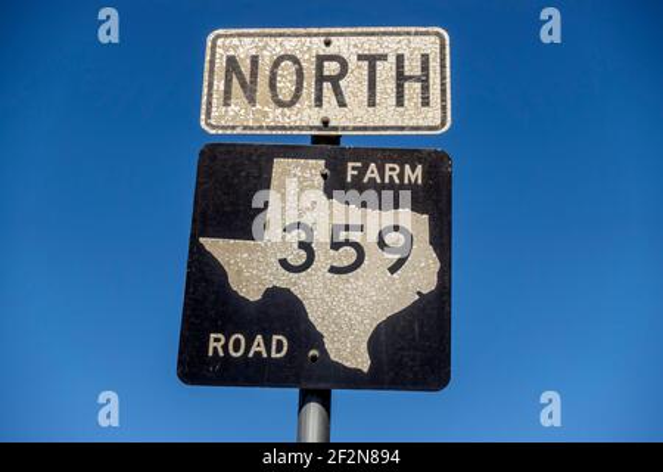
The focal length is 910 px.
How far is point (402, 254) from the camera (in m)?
2.256
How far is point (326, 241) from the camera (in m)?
2.261
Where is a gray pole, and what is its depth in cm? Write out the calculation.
Location: (316, 397)
Opposite edges: (313, 441), (327, 137)
Span in pixels = √((327 − 313)² + (441 − 137)²) = 304 px
True span ≈ 72.0 cm
Depth = focal length × true span / span in pixels = 910 × 72.0 / 304 = 215.5 cm
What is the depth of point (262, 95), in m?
2.494
